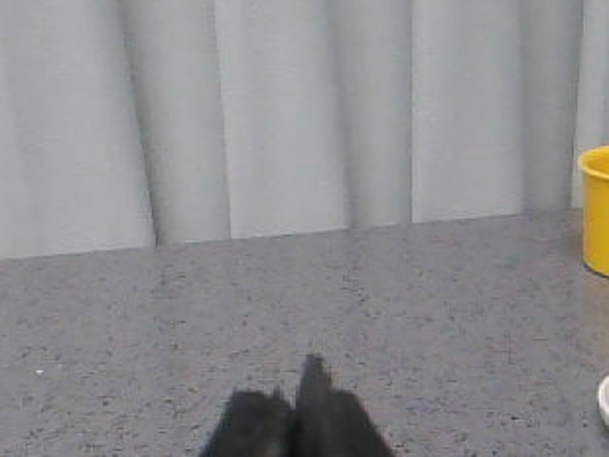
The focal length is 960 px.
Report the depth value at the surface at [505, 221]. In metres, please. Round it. Approximately 0.72 metres.
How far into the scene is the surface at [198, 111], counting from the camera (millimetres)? Approximately 694 millimetres.
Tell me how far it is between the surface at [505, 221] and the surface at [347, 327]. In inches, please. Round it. Approximately 8 inches.
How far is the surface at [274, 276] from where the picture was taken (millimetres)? Approximately 644 millimetres.
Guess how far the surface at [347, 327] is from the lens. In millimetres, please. Approximately 562 millimetres.
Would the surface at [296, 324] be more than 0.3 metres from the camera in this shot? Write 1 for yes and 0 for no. 1
